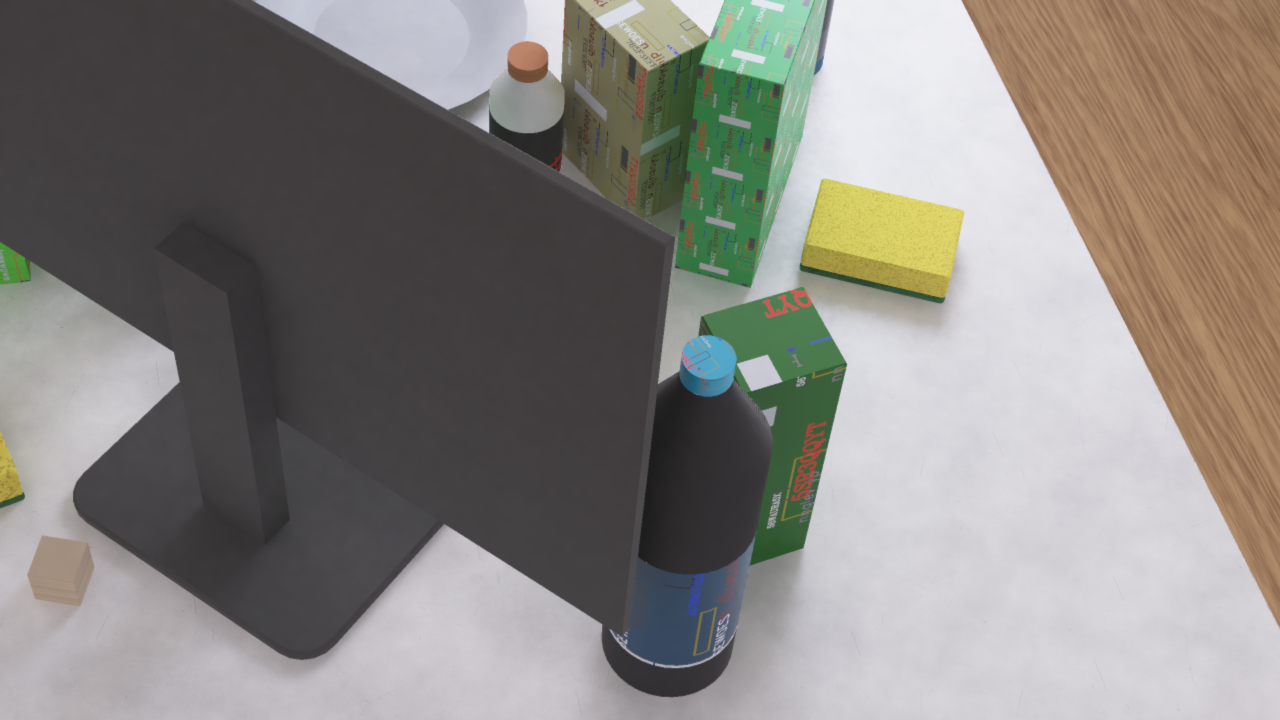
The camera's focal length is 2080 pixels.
what is distance of the cube near [61, 570] to the camera
Report lengths in centimeters. Return JSON.
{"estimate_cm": 135}
Estimate how far from the lens the monitor near [331, 314] is. Report lengths in centimeters. Return JSON.
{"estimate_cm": 118}
Pick the nearer of the sponge near [882, 240] and the bottle near [694, 526]. Return JSON.
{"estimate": "bottle"}
What is the direct line distance between the monitor near [331, 314] and the bottle near [694, 526], in centimeters? Return JSON.
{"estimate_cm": 24}
